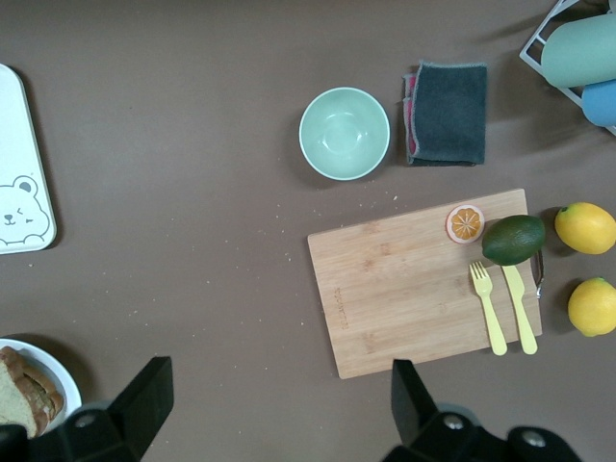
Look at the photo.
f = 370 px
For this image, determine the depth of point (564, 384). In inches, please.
Looks like 24.0 in.
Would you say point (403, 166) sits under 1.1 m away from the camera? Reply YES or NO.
YES
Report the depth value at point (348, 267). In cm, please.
Depth: 56.2 cm.
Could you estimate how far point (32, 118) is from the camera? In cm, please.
53.5 cm from the camera.
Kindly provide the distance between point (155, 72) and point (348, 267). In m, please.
Around 0.397 m, point to point.
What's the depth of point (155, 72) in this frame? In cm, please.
Somewhere near 52.7 cm.
